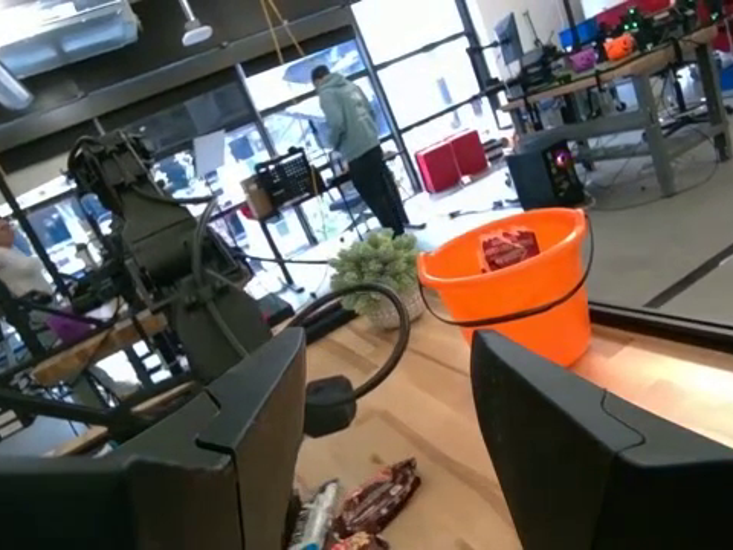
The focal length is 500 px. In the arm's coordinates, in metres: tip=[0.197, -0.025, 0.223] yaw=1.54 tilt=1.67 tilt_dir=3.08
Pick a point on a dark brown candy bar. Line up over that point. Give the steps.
Dark brown candy bar: at (374, 503)
Spot straight below the gripper: below the picture
Gap right in the picture ≈ -0.082 m
Gap up in the picture ≈ 0.237 m
Picture right, in the arm's axes = (cos(yaw), sin(yaw)) = (cos(1.54), sin(1.54)) = (0.031, 1.000)
Picture up, in the arm's axes = (-sin(yaw), cos(yaw)) = (-1.000, 0.031)
Move = gap right * picture right + gap up * picture up = -0.082 * (0.031, 1.000) + 0.237 * (-1.000, 0.031) = (-0.240, -0.075) m
Goal = tip + move = (0.197, -0.025) + (-0.240, -0.075) = (-0.043, -0.100) m
Length of the move = sqrt((-0.240)^2 + (-0.075)^2) = 0.251 m
Lined up before the move (within 0.02 m)? 0.251 >= 0.02, so no
